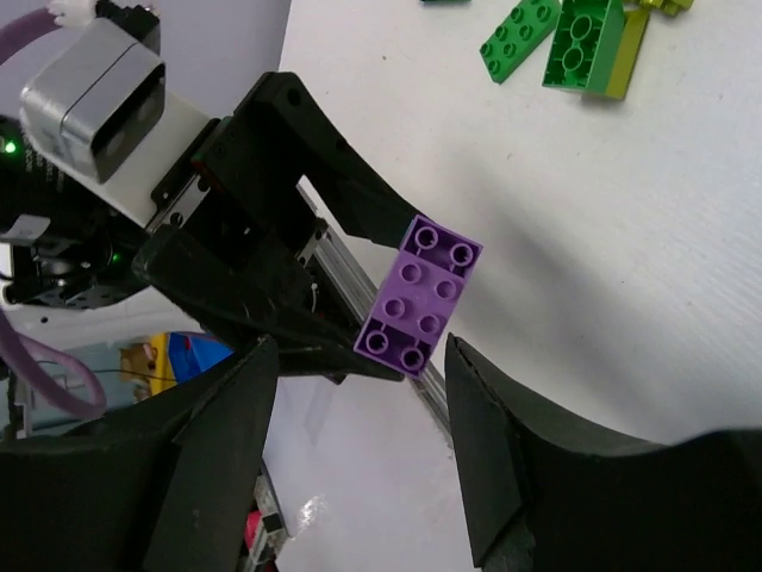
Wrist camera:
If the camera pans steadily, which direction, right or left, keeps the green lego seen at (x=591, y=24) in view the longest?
Right.

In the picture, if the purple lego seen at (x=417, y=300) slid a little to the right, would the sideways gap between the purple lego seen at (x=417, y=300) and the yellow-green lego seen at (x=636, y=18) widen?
No.

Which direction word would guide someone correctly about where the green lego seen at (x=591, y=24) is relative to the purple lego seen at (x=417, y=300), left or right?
Right.

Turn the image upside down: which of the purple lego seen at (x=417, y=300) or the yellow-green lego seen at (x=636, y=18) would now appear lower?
The yellow-green lego.

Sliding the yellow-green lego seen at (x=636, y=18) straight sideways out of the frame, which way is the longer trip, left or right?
Left.

